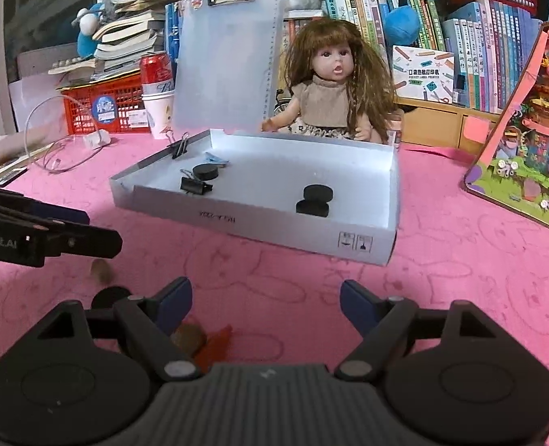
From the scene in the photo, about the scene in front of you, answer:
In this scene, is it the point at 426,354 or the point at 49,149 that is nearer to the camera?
the point at 426,354

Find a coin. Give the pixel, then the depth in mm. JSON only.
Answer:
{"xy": [189, 336], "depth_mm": 162}

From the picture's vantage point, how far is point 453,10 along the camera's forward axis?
43.7 cm

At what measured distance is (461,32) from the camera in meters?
0.390

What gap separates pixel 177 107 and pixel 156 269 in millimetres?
440

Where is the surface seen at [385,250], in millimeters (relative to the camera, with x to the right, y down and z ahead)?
(87, 22, 225)

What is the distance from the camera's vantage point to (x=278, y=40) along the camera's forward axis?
0.468m

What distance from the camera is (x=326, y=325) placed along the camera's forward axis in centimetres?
18.8

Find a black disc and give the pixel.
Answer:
(110, 296)

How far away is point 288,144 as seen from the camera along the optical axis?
446 millimetres

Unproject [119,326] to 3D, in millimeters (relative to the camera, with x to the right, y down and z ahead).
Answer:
(-45, 31, 77)

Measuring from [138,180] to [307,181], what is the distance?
0.211m

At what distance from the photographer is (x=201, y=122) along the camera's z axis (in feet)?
1.819

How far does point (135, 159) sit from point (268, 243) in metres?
0.343

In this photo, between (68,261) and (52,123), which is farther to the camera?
(52,123)

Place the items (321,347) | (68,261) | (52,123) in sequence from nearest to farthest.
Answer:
(321,347) < (68,261) < (52,123)

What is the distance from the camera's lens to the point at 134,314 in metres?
0.077

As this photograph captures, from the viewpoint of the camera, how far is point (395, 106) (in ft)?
1.474

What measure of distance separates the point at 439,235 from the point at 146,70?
575 mm
